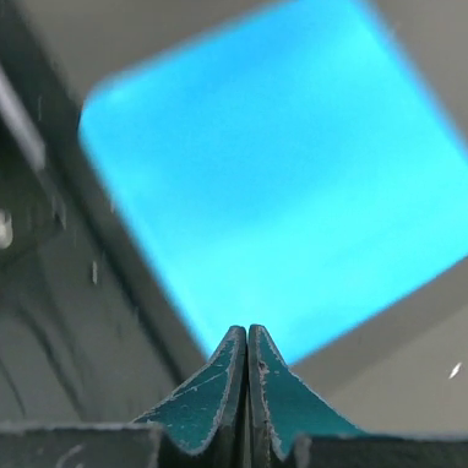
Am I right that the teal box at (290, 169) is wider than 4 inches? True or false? true
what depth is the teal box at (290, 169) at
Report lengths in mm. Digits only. 265
